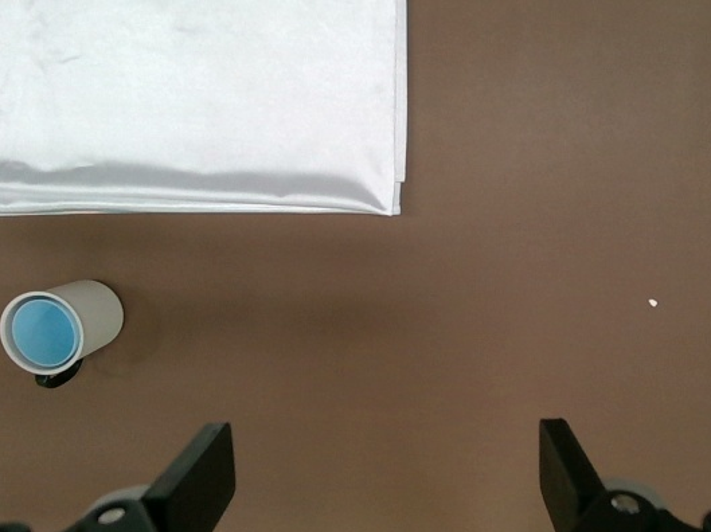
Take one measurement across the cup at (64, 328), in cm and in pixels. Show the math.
Physical size ~ 9.1 cm
Edges: (31, 291), (88, 354)
Size in pixels = sqrt((88 - 31)**2 + (354 - 291)**2) = 85 px
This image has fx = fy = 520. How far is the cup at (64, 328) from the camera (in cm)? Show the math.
Depth = focal length * physical size / size in pixels = 520 * 9.1 / 85 = 55.7 cm
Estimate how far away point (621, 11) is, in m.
0.575
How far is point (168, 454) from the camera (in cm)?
66.9
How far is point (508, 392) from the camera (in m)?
0.636
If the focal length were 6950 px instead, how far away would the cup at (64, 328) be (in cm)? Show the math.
Depth = focal length * physical size / size in pixels = 6950 * 9.1 / 85 = 744.1 cm
